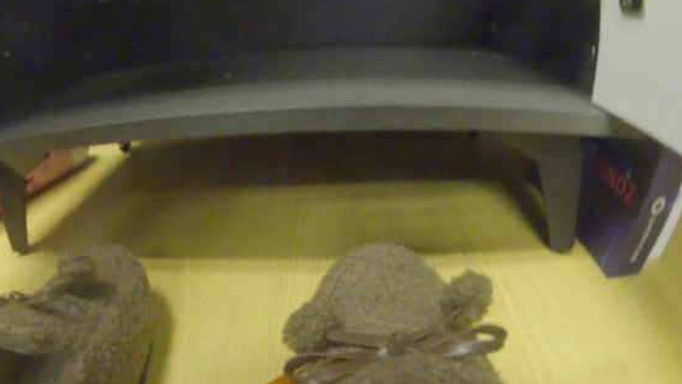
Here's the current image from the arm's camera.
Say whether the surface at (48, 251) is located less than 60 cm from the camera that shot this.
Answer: yes
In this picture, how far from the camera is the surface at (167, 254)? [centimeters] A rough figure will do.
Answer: 27 cm
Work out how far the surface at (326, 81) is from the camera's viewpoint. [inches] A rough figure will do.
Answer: 10 in
